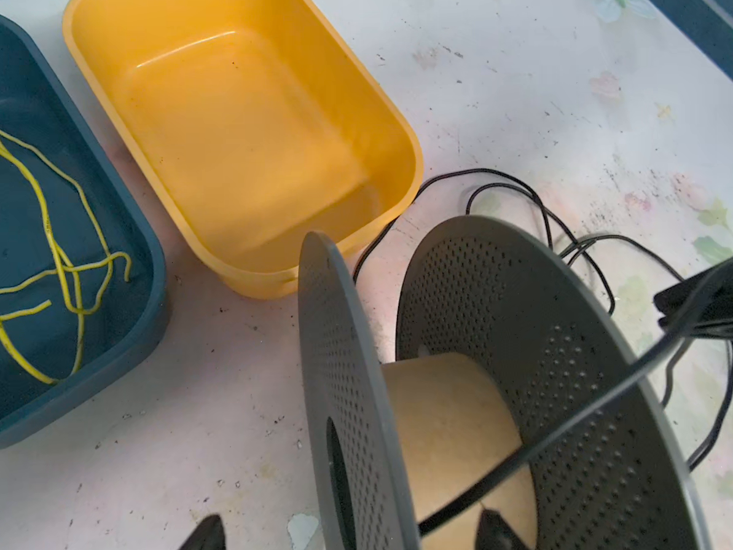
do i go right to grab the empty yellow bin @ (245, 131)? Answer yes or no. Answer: No.
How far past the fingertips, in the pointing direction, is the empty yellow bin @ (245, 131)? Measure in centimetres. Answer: 29.3cm.
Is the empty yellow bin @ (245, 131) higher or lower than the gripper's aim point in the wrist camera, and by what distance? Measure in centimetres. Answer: 4.5cm up.
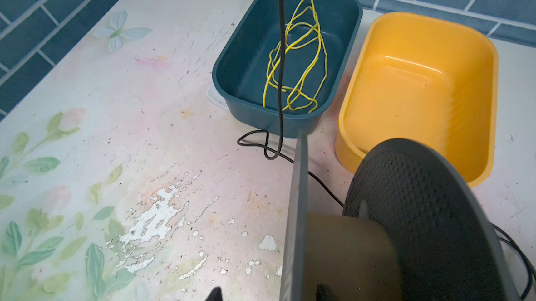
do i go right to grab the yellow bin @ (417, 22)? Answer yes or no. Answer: Yes.
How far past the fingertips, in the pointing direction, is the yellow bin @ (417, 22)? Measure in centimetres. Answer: 30.5cm.
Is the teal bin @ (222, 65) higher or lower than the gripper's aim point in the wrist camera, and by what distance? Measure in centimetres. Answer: 8.5cm up.
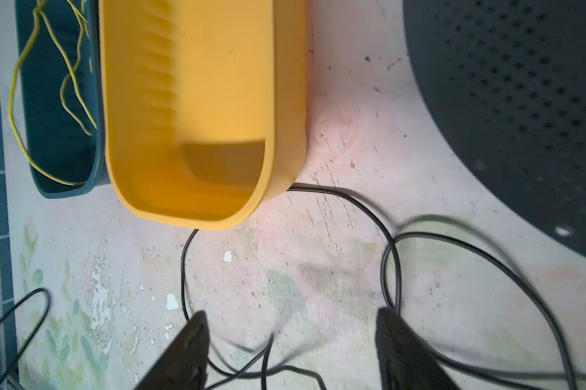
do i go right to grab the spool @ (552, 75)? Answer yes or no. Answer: Yes.
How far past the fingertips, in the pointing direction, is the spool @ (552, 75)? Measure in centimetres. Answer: 3.0cm.
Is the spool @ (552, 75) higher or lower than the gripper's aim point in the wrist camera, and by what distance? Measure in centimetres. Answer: 7.1cm up.
